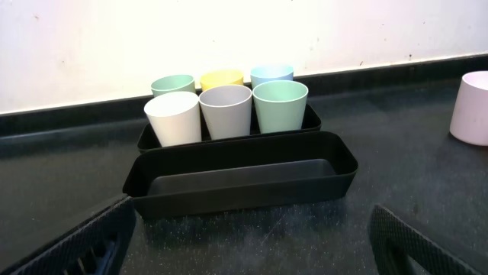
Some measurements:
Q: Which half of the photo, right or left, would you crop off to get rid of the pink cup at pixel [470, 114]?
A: right
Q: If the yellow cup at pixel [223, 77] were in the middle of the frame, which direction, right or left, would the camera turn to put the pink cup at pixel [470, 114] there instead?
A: right
